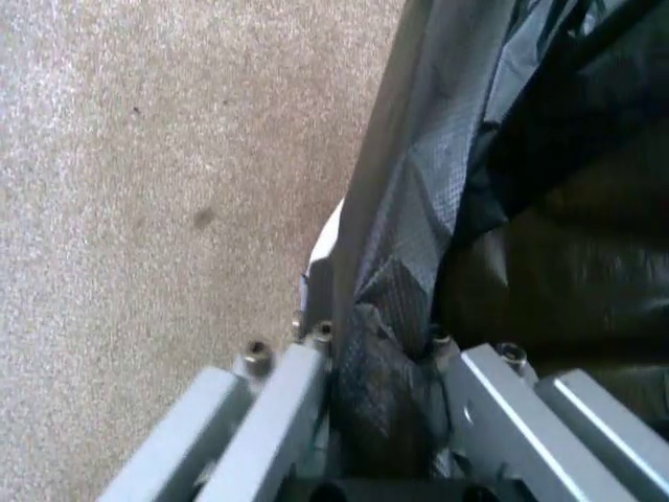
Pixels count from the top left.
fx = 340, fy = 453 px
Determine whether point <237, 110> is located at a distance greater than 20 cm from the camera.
Yes.
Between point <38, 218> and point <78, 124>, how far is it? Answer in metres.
~0.06 m
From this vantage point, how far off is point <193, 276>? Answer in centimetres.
It's 30 cm away.
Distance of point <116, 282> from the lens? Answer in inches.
The camera is 11 in from point <116, 282>.
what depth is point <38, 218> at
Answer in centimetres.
It's roughly 27 cm from the lens.
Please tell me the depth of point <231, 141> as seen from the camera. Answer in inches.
About 12 in.
